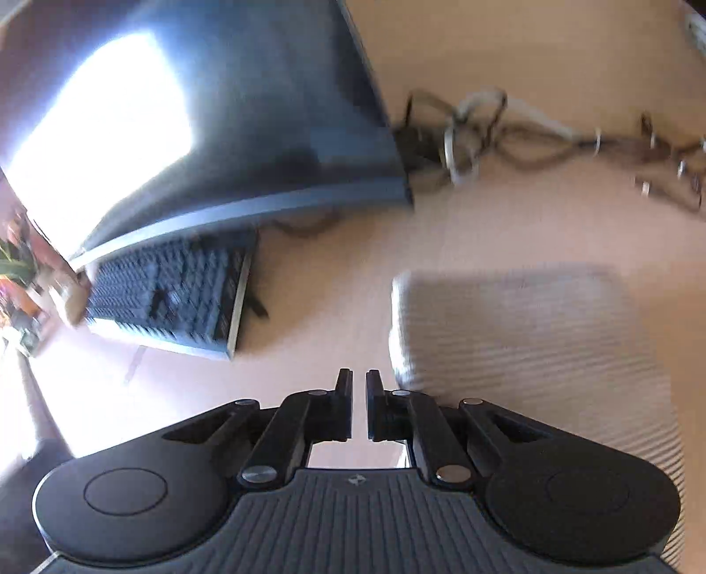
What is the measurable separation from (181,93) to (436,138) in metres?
0.25

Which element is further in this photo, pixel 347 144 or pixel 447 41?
pixel 447 41

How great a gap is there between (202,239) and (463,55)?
353 mm

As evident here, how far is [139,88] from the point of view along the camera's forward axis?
0.526 ft

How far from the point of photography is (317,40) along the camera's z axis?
124mm

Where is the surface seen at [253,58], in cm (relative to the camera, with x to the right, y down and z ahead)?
(-6.3, -13.6, 13.8)

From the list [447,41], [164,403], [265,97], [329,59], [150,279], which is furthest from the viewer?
[150,279]

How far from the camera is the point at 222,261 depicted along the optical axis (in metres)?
0.31

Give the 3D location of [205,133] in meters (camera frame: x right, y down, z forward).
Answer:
(-0.113, -0.118, 0.188)

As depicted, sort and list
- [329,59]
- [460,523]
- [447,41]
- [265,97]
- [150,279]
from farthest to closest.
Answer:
[150,279] > [447,41] > [265,97] > [329,59] > [460,523]

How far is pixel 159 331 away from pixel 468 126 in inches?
16.17

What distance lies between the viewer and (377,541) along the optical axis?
0.132ft

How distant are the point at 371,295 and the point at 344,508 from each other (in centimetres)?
23.8

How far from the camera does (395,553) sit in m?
0.04

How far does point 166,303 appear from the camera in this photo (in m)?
0.33

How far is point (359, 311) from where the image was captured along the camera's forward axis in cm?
27.6

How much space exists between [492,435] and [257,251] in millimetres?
365

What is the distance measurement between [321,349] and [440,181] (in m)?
0.22

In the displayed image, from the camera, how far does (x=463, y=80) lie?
27.9 cm

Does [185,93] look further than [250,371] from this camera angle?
No

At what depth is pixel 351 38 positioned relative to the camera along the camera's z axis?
11.9 centimetres

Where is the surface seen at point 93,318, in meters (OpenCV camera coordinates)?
(-0.484, 0.033, 0.429)

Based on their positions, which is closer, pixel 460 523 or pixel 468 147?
pixel 460 523
